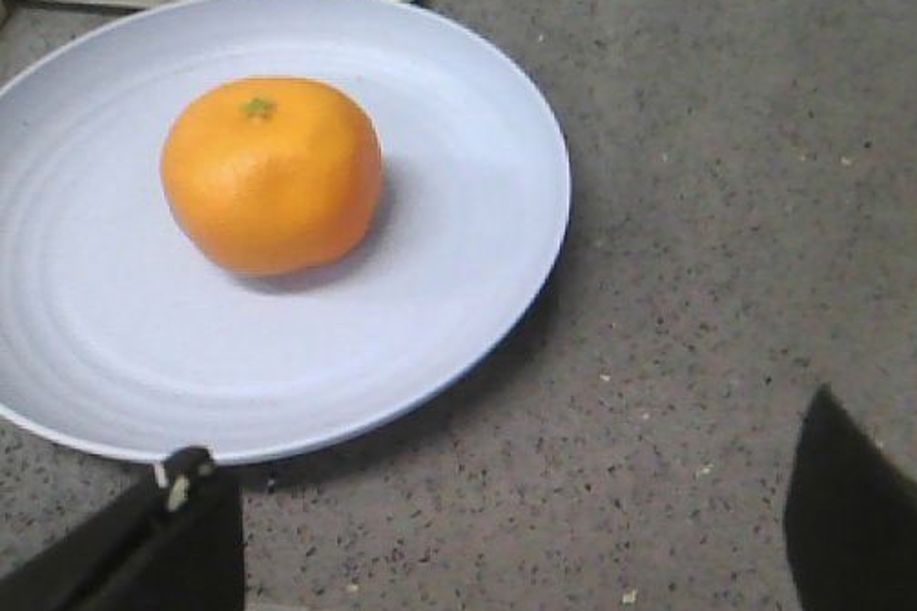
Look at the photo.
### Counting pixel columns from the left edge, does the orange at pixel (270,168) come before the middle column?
yes

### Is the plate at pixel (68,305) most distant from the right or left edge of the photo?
right

